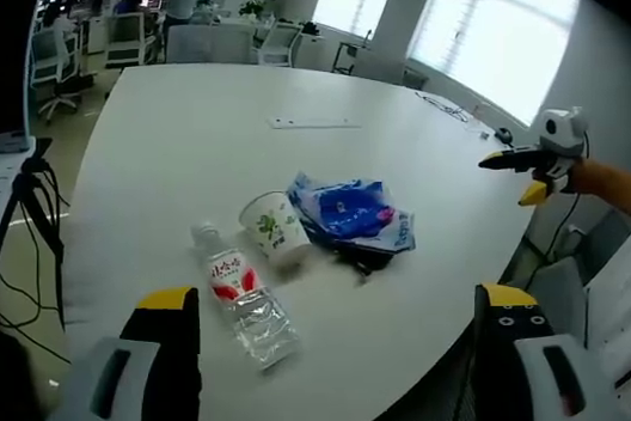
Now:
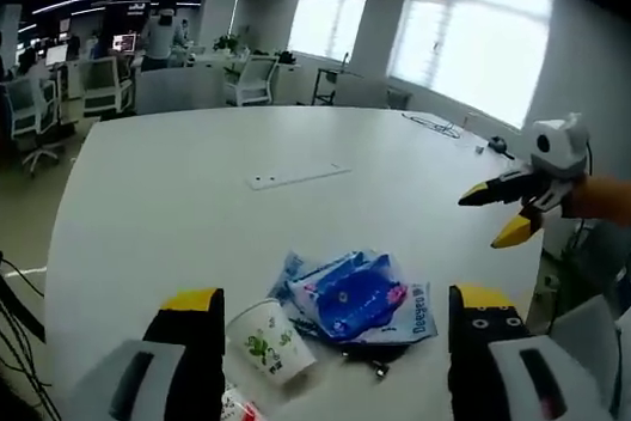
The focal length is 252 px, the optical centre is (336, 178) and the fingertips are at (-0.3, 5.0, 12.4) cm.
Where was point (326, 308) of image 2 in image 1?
[326, 209]
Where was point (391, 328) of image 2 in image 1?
[377, 239]
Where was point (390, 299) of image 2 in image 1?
[379, 217]
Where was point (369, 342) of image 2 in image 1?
[358, 244]
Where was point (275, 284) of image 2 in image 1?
[286, 190]
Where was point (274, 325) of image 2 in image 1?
[283, 209]
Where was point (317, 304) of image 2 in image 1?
[319, 203]
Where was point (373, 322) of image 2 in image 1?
[363, 231]
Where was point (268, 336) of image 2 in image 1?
[277, 215]
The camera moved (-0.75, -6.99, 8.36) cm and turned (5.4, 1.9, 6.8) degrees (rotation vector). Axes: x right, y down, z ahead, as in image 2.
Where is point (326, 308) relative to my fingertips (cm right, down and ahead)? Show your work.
Same point in image 1: (326, 209)
Lens distortion: too large to triangulate
Estimated depth ≈ 26.6 cm
Right of the camera ≈ -1.2 cm
Down from the camera ≈ 15.1 cm
From the fingertips = (right, down, depth) - fingertips = (-1.2, 15.1, 26.6) - (-0.3, 5.0, 12.4) = (-0.9, 10.1, 14.2) cm
Would closing now pinch that exact spot? no
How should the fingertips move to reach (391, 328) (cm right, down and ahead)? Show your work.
Same point in image 1: (377, 239)
Lens distortion: too large to triangulate
Estimated depth ≈ 26.4 cm
Right of the camera ≈ 6.7 cm
Down from the camera ≈ 18.3 cm
From the fingertips = (right, down, depth) - fingertips = (6.7, 18.3, 26.4) - (-0.3, 5.0, 12.4) = (7.0, 13.3, 14.0) cm
Would closing now pinch that exact spot? no
